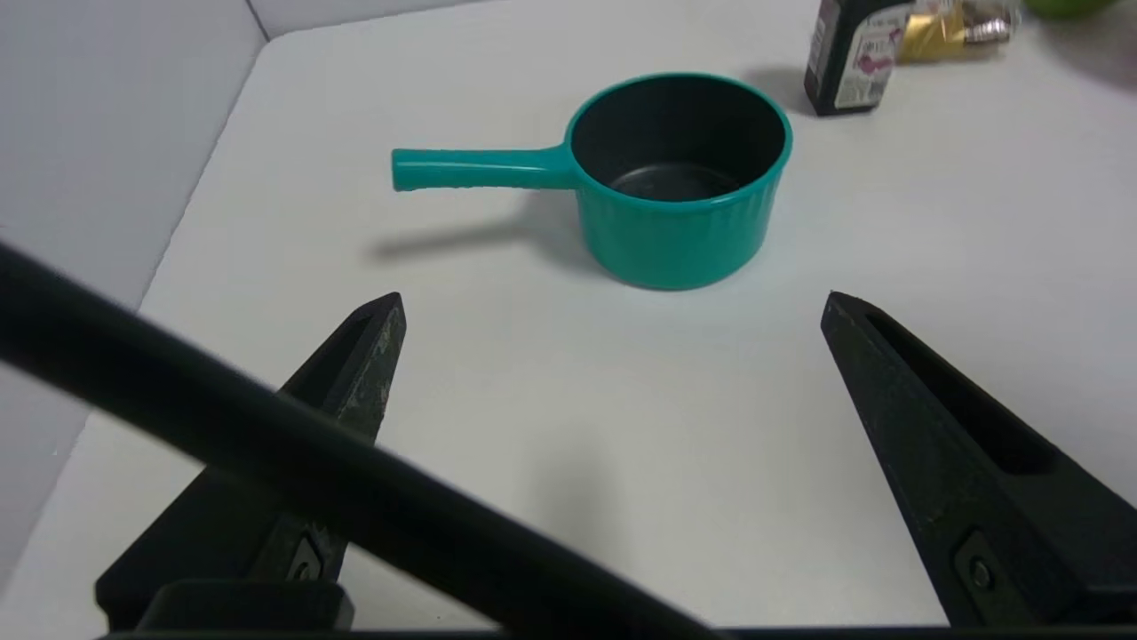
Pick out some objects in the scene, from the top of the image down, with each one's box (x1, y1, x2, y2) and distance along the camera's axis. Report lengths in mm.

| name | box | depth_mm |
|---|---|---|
| black bottle | [805, 0, 912, 116] | 344 |
| teal saucepan | [392, 74, 792, 290] | 355 |

